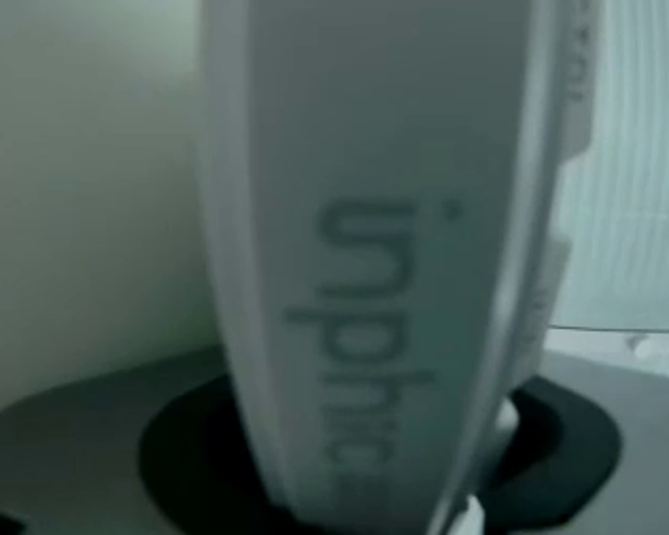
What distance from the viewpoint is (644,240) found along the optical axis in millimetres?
298

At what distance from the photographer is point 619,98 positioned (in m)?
0.25

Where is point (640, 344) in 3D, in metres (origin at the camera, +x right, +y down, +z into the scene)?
(0.379, 0.128, 0.314)

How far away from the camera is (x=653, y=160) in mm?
259

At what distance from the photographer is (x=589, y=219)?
1.037 feet

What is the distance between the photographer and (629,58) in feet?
0.73

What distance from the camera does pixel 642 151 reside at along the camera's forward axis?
26.1 cm

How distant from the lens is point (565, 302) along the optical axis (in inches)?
14.27

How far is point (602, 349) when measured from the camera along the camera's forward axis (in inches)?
13.28

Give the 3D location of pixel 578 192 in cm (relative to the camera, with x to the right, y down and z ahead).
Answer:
(29.1, -7.6, 30.9)

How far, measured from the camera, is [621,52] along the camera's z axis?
22.5 centimetres

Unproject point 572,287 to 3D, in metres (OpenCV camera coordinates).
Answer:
(0.300, 0.042, 0.353)
